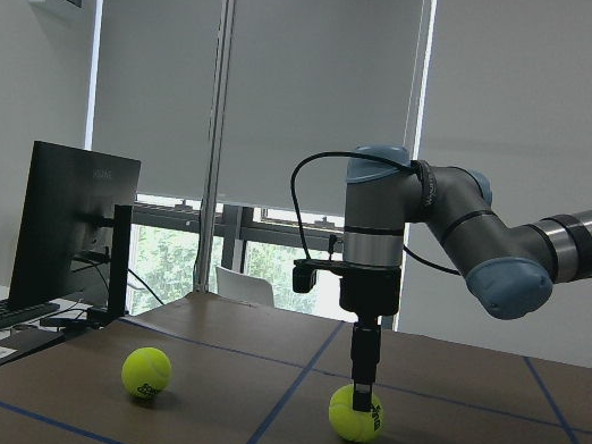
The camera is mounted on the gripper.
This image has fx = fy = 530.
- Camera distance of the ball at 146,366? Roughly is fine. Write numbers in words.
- seventy-two centimetres
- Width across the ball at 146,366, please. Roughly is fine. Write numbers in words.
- seven centimetres
